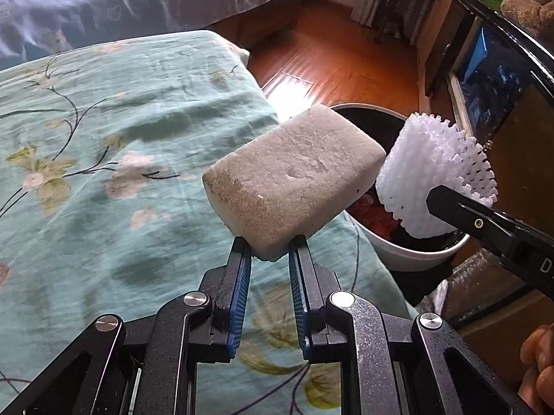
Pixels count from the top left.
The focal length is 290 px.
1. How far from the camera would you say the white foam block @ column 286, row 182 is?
12.2 cm
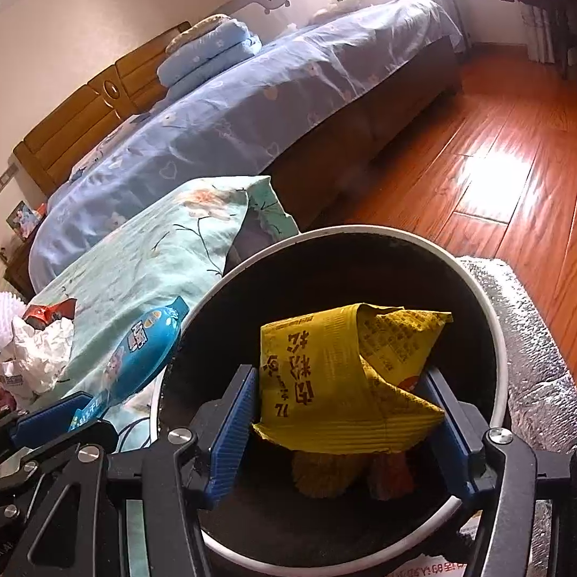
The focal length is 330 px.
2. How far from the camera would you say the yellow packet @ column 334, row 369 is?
9.1 cm
